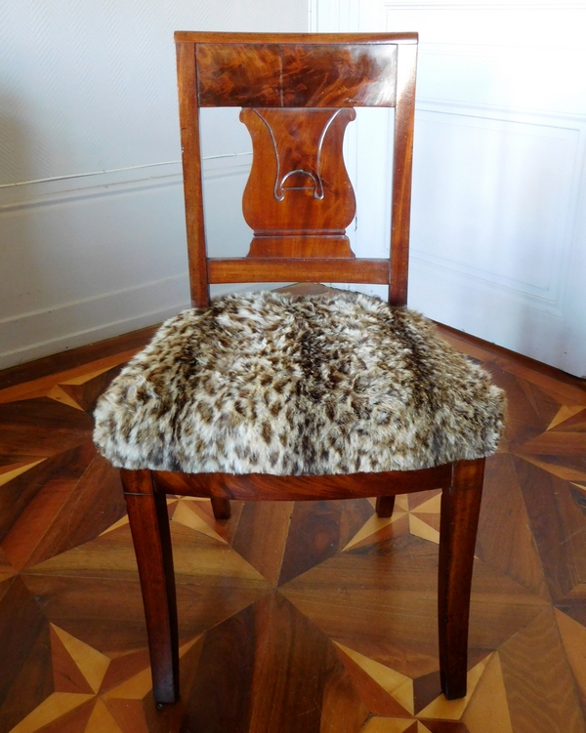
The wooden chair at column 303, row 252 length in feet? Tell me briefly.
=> Approximately 3 feet.
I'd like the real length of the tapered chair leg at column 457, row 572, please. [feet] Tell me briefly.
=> Roughly 1 foot.
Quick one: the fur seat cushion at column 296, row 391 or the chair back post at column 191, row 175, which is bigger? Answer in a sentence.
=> The fur seat cushion is the larger one.
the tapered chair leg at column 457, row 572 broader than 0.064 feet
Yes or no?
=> yes
